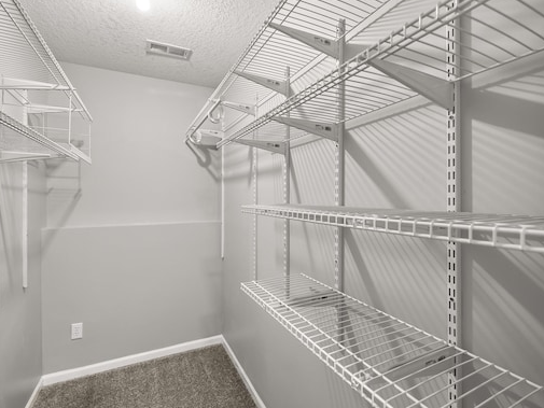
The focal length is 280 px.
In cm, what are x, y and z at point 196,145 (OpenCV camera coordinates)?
(-67, -51, 245)

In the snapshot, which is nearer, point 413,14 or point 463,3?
point 463,3

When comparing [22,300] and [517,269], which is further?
[22,300]

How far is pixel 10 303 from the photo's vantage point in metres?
1.43

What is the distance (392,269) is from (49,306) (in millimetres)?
2288

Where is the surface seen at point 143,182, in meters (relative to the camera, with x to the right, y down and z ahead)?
(-1.06, -0.18, 2.27)

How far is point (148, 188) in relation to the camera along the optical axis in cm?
229

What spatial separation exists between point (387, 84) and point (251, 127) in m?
0.47

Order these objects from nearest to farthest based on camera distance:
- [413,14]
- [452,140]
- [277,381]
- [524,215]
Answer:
[524,215] < [452,140] < [413,14] < [277,381]

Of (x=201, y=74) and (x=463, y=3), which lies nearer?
(x=463, y=3)

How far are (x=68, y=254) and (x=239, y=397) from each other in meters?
1.57

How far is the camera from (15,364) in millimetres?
1481

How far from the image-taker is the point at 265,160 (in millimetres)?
1683

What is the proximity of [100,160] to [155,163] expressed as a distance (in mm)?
397

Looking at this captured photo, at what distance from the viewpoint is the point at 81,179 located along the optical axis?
6.75 feet

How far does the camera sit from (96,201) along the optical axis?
2.11 m

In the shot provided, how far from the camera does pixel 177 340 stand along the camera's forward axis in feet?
7.67

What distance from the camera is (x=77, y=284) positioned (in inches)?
79.0

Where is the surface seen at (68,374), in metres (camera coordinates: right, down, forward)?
(-1.47, 1.23, 1.96)

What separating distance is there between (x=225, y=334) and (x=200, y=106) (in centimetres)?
202

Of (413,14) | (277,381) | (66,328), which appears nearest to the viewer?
(413,14)

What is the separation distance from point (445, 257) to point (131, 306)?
2.24m

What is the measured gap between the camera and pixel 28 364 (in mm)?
1668
